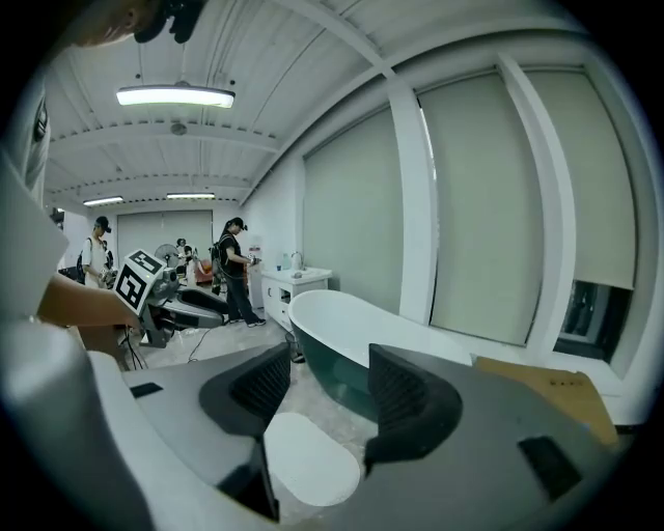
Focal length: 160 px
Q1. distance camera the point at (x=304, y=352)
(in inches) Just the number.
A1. 38.8

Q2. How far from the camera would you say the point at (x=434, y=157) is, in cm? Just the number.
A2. 95.9

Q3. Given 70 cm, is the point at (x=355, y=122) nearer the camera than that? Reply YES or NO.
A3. NO

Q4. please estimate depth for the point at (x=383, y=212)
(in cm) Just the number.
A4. 133.9

